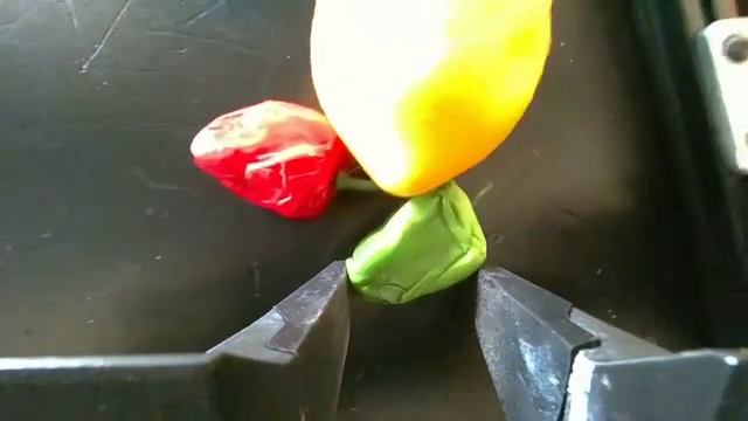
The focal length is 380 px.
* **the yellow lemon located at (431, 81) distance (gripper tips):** 5.5 cm.
